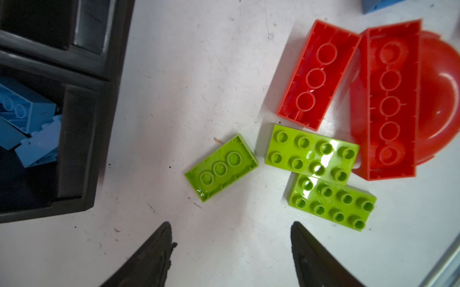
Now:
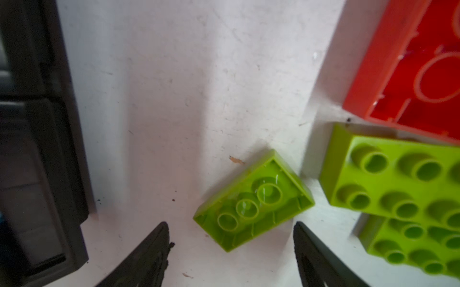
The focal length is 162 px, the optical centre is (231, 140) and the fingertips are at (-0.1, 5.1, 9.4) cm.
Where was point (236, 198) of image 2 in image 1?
[214, 162]
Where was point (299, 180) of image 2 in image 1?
[252, 153]
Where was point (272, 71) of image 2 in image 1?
[243, 91]
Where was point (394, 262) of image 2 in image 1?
[300, 206]
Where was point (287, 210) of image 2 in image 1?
[244, 171]
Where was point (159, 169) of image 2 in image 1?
[165, 142]
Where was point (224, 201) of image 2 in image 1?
[206, 163]
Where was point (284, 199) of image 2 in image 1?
[243, 165]
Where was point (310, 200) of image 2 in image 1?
[257, 163]
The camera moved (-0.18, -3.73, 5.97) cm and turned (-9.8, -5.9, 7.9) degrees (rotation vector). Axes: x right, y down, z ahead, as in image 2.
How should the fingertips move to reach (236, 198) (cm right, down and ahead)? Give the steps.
Same point in image 1: (214, 162)
Lens distortion: small
Without the rotation = (214, 162) rotated by (9.8, 5.9, -7.9) degrees = (232, 135)
Parallax in y = 135 − 198 = -63 px
Pixels from centre = 135 − 140 = -5 px
Depth = (focal length × move down − pixels from centre × move ahead) / parallax = (162 × (-3.73) − (-5) × 5.97) / (-63) = (-604.26 − (-29.85)) / (-63) = -574.41 / (-63) = 9.1 cm
Right of the camera ≈ 0.3 cm
Down from the camera ≈ 3.1 cm
Offset = (right, down, depth) − fingertips = (0.3, 3.1, 9.1) − (-0.1, 5.1, 9.4) = (0.4, -2.0, -0.3) cm
If I closed now, would that point be between the fingertips? no
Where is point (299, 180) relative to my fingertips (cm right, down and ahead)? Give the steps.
Same point in image 1: (252, 153)
Lens distortion: small
Without the rotation = (252, 153) rotated by (9.8, 5.9, -7.9) degrees = (269, 121)
Parallax in y = 121 − 180 = -59 px
Pixels from centre = 121 − 140 = -19 px
Depth = (focal length × move down − pixels from centre × move ahead) / parallax = (162 × (-3.73) − (-19) × 5.97) / (-59) = (-604.26 − (-113.43)) / (-59) = -490.83 / (-59) = 8.3 cm
Right of the camera ≈ 3.5 cm
Down from the camera ≈ 1.9 cm
Offset = (right, down, depth) − fingertips = (3.5, 1.9, 8.3) − (-0.1, 5.1, 9.4) = (3.6, -3.2, -1.1) cm
If I closed now, would that point be between the fingertips? no
